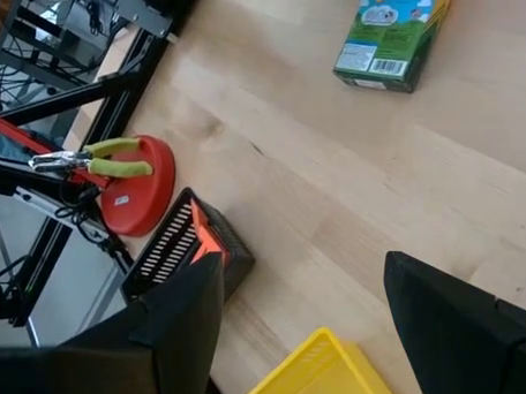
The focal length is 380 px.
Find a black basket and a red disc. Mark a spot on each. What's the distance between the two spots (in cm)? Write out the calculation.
Black basket: pixel (174, 243), depth: about 43.6 cm
Red disc: pixel (135, 197), depth: about 51.1 cm
Offset across the image: about 9.2 cm
Depth offset = 51.1 - 43.6 = 7.5 cm
Total distance = sqrt(offset across the image^2 + depth offset^2) = sqrt(9.2^2 + 7.5^2) = 11.9 cm
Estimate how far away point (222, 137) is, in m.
0.470
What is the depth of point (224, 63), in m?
0.497
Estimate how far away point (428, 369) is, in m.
0.083
